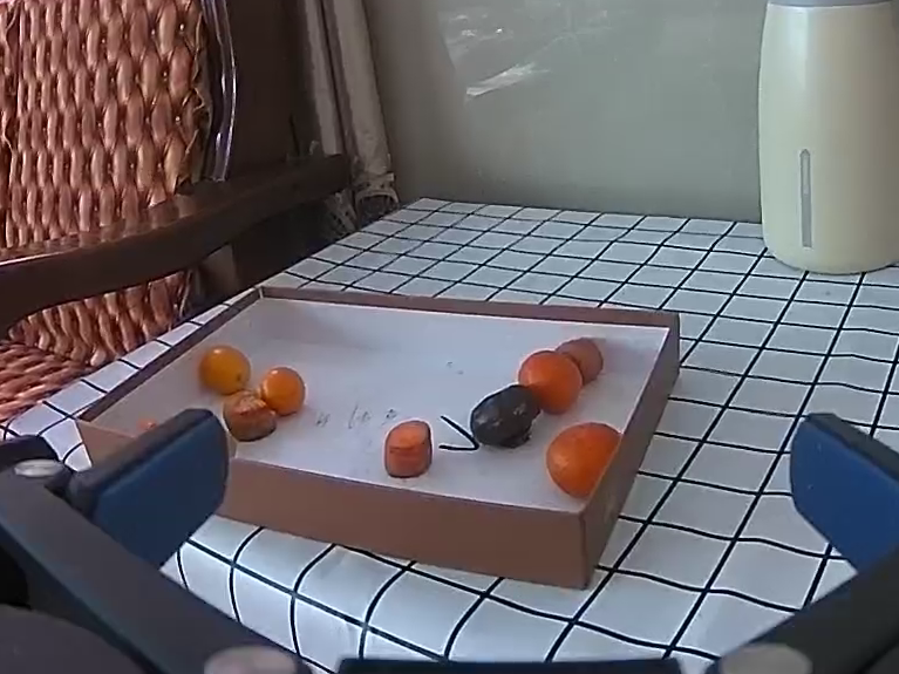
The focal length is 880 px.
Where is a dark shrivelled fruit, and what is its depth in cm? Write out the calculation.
Position in the image: (505, 416)
Edges: (472, 434), (539, 404)
Size in the image = √((539 - 472)² + (434 - 404)²) = 73 px
Actual size ≈ 4.3 cm
Distance from the camera = focal length · actual size / size in the image = 880 · 4.3 / 73 = 51.8 cm
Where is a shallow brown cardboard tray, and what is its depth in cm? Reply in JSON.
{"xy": [402, 512], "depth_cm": 40.6}
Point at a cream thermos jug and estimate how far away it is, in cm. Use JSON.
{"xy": [842, 102], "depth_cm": 63.7}
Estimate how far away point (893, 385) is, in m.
0.51
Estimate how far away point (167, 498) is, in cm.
10.6
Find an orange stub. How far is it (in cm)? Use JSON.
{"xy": [406, 449], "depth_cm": 48.3}
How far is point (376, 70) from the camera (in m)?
1.05
